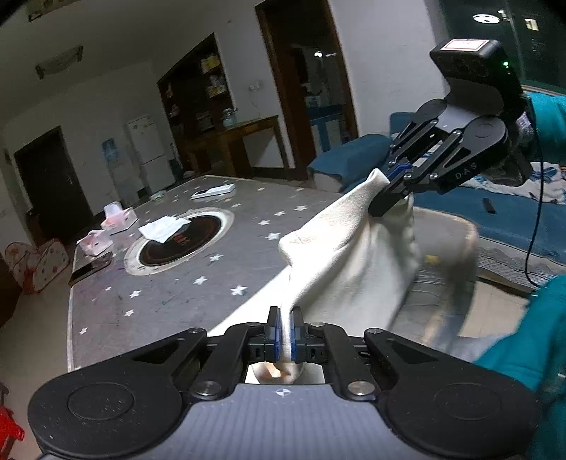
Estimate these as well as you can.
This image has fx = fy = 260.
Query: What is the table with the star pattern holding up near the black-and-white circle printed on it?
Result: A crumpled white paper or tissue is lying on the table by the circle.
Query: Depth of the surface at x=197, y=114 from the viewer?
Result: 4.07 metres.
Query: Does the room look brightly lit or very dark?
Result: The room looks fairly brightly lit, with pale walls that are easy to see.
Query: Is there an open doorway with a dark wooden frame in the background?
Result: Yes, there is a doorway with a dark wooden frame in the back wall.
